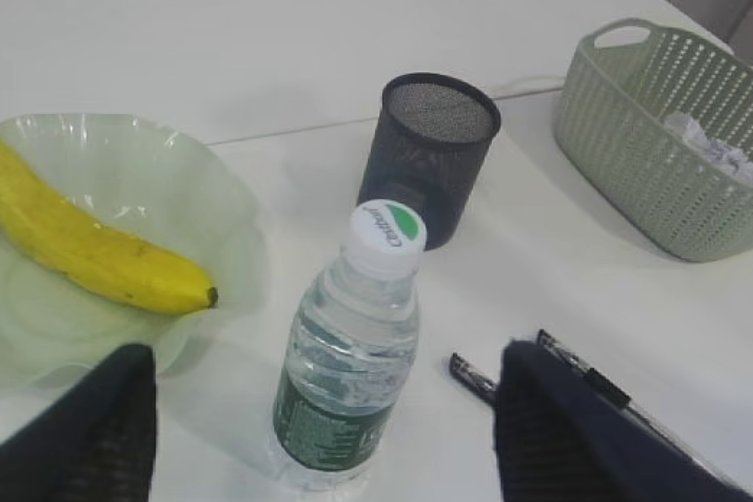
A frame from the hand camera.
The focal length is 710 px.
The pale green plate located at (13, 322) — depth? 42.5 cm
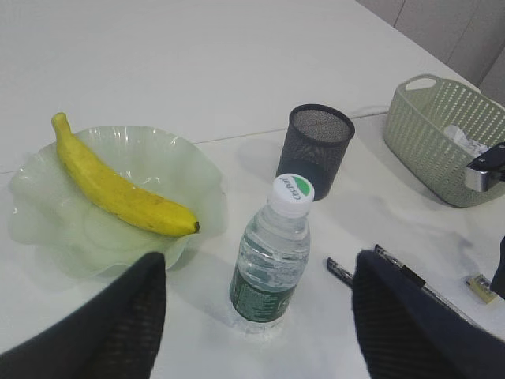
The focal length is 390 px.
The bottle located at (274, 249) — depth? 29.9 cm
